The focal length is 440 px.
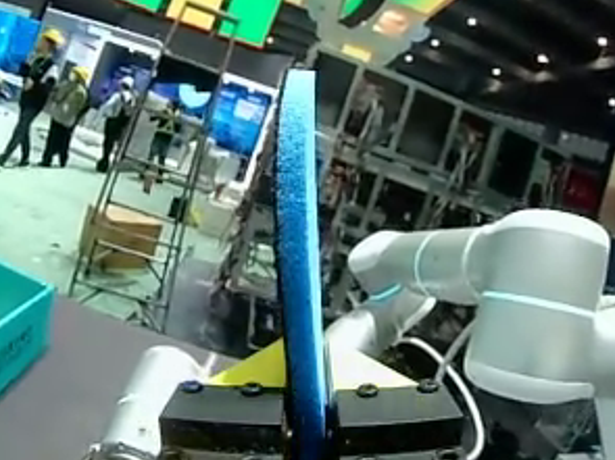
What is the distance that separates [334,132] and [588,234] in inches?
80.19

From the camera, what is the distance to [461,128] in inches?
94.20

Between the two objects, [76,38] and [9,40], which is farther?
[76,38]

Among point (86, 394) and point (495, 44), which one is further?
point (495, 44)

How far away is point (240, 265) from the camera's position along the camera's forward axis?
8.417 feet

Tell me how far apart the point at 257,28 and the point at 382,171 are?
5568 millimetres

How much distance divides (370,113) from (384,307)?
69.16 inches

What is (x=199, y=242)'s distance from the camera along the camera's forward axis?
190.21 inches

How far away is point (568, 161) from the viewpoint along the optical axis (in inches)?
95.38

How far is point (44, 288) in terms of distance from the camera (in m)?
0.715

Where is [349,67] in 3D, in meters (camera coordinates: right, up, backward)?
(0.218, 0.862, -2.230)

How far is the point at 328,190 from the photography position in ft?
7.755

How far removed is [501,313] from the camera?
36.8 centimetres

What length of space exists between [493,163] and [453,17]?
5480 mm

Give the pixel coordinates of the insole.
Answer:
(299, 225)

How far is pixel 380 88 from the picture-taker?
89.47 inches

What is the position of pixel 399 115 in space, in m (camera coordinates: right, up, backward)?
(0.500, 0.623, -2.321)

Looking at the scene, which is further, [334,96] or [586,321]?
[334,96]
